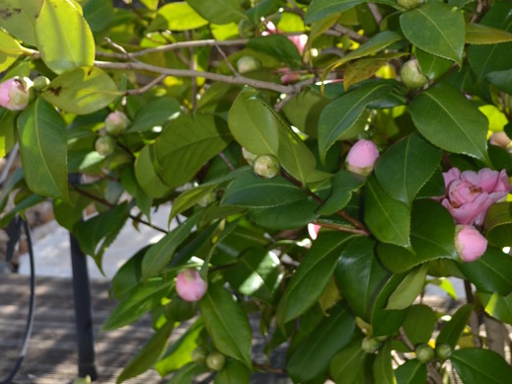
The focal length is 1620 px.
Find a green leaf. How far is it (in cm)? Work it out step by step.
Position in the image: (43, 149)
Endpoints: (36, 98), (51, 195)
Size in pixels = sqrt((51 - 36)^2 + (195 - 98)^2) = 98 px
Real size: about 7.5 cm
Distance from the camera = focal length * real size / size in pixels = 1620 * 7.5 / 98 = 124.0 cm
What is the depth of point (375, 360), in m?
1.341
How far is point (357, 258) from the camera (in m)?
1.247
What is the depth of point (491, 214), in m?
1.274
